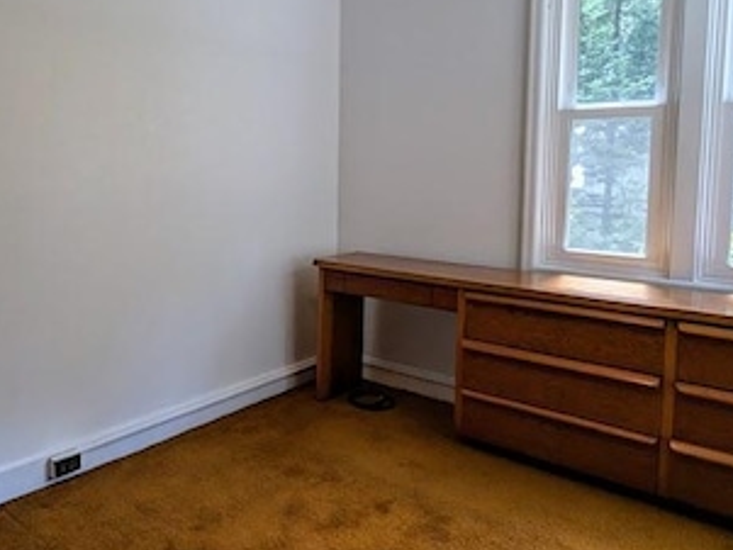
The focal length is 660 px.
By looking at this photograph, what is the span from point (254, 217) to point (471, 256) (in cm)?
111

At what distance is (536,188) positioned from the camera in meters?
3.29

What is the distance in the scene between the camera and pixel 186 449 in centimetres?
286

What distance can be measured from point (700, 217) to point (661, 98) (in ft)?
1.71

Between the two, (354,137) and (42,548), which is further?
(354,137)

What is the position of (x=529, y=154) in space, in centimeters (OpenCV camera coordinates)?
(72, -58, 328)

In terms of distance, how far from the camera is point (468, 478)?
2.84m

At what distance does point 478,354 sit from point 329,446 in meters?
0.75

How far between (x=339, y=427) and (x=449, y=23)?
2.07 meters

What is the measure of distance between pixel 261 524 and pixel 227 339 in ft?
3.55

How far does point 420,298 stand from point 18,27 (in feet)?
6.70

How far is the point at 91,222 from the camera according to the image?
2463 mm

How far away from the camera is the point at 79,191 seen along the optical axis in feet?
7.85

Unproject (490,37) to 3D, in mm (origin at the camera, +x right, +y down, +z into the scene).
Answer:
(567, -1166, 3293)

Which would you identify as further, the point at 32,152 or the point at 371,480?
the point at 371,480

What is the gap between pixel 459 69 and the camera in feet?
11.1

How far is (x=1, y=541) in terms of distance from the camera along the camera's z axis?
81.1 inches

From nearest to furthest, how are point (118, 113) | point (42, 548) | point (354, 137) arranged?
point (42, 548) < point (118, 113) < point (354, 137)

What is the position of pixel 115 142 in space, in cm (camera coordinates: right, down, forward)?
(-103, -54, 250)

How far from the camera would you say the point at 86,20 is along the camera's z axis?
2306 mm

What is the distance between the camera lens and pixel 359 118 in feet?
12.1

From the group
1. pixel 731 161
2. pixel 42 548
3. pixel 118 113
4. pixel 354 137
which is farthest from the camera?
pixel 354 137

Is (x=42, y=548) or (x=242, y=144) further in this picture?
(x=242, y=144)
